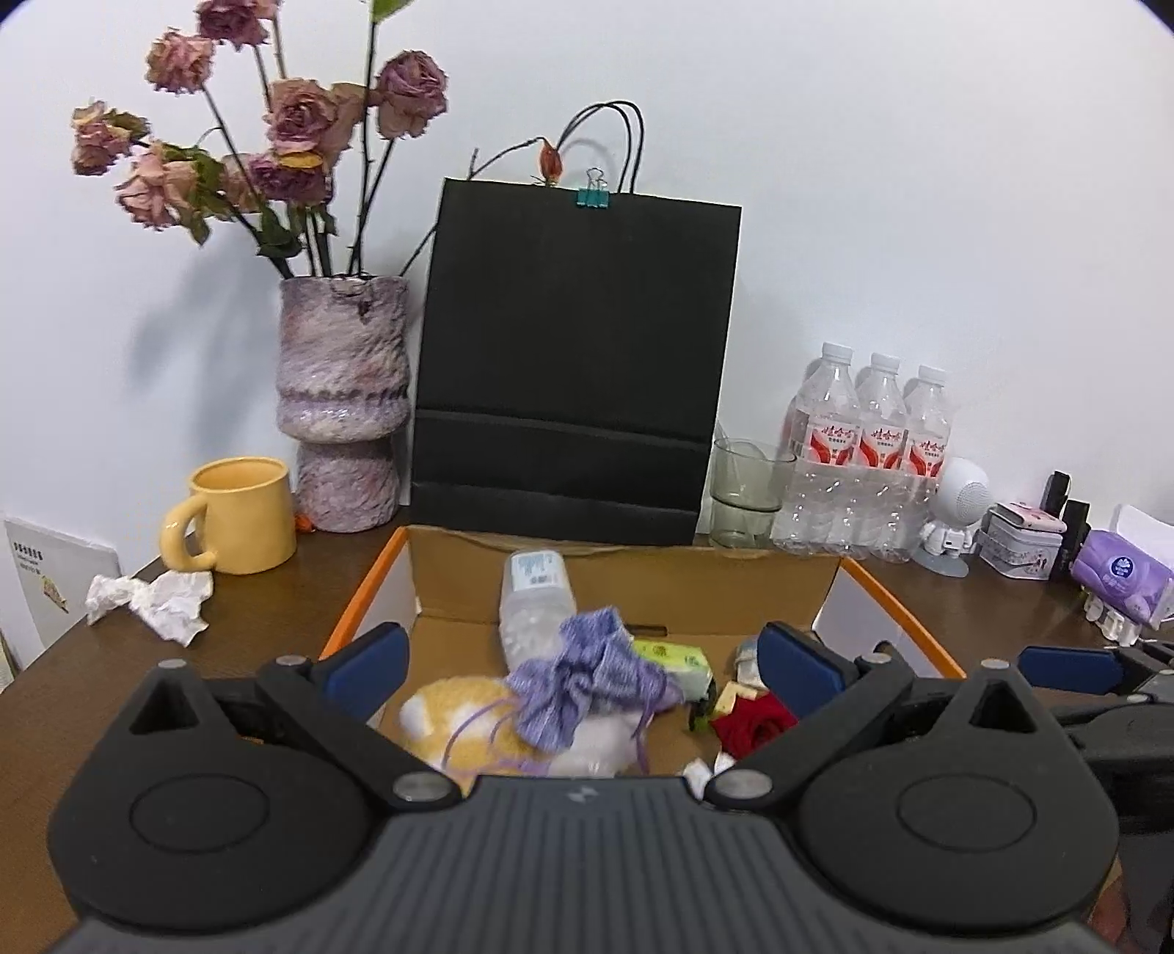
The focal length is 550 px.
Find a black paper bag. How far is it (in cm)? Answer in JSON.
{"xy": [573, 368], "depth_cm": 43.8}
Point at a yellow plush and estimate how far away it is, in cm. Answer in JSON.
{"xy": [448, 716], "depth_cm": 21.3}
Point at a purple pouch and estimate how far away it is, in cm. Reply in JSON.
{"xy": [588, 672], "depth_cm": 19.9}
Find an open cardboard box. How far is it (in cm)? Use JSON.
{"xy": [734, 588], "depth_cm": 38.5}
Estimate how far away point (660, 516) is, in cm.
47.2
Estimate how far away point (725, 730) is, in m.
0.26
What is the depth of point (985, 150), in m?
0.44
